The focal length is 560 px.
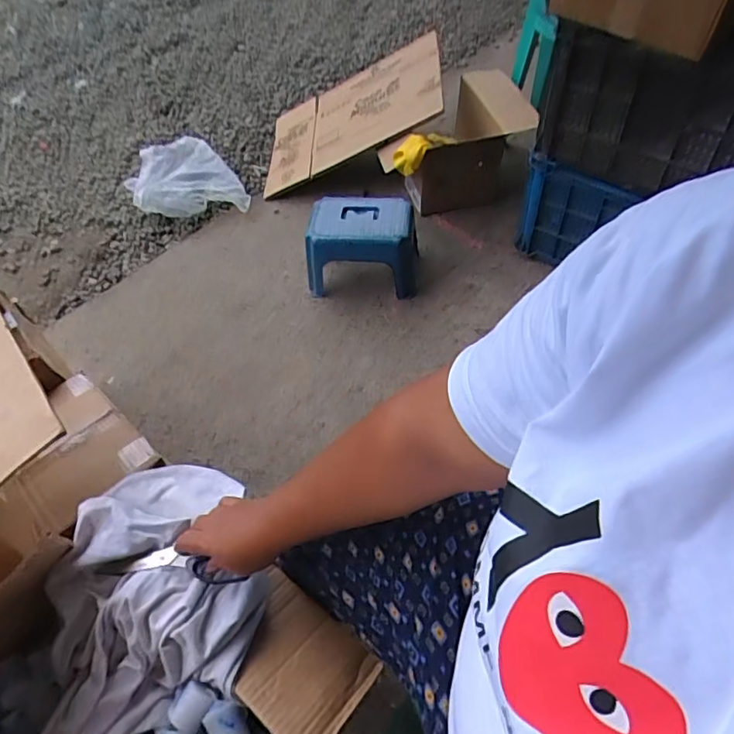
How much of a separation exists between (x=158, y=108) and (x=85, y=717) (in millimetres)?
2045

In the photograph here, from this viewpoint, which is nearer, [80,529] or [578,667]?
[578,667]

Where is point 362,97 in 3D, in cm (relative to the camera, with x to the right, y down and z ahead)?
(-1.4, -88.2, 181.9)

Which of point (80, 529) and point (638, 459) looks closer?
point (638, 459)

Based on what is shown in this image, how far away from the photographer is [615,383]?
0.228 m

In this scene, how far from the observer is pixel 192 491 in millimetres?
668

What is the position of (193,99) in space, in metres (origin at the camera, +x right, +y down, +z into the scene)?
(-0.657, -1.011, 2.104)

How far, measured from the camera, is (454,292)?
4.908 ft

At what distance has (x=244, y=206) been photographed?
5.754 feet

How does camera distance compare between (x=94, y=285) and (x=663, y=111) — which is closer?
(x=663, y=111)

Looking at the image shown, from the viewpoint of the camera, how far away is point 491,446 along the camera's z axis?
12.68 inches

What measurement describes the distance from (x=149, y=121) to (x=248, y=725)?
6.755ft

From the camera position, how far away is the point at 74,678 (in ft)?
1.963

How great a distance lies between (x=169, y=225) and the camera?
5.645ft

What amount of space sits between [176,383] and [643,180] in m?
1.155

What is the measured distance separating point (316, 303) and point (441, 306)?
13.29 inches

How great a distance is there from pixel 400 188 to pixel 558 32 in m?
0.604

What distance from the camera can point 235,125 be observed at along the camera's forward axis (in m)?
2.026

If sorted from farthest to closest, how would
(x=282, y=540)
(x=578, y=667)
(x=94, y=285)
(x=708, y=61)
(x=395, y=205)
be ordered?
(x=94, y=285) → (x=395, y=205) → (x=708, y=61) → (x=282, y=540) → (x=578, y=667)

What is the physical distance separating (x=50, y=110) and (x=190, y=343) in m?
1.378

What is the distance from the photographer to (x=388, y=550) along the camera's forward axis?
50.7cm

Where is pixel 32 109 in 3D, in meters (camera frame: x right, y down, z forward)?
(-1.270, -0.979, 2.115)

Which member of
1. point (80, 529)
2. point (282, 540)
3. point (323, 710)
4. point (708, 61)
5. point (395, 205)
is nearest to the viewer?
point (282, 540)
